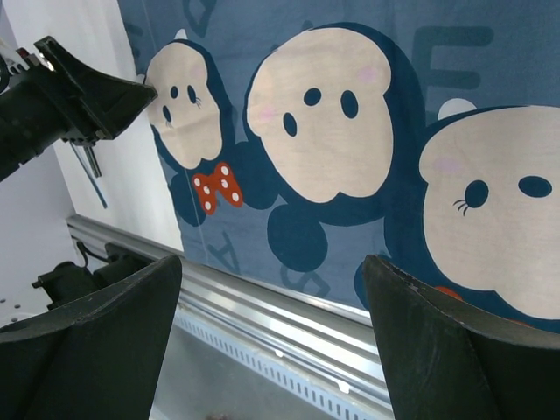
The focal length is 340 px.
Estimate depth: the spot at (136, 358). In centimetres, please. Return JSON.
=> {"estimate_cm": 10.2}
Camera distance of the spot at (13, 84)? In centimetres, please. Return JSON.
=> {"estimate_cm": 32.4}
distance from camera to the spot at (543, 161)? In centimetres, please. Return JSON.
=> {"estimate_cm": 18.9}
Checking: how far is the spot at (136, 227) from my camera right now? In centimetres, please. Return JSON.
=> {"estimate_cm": 56.1}
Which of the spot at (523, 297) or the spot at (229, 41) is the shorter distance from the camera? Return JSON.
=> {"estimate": "spot at (523, 297)"}
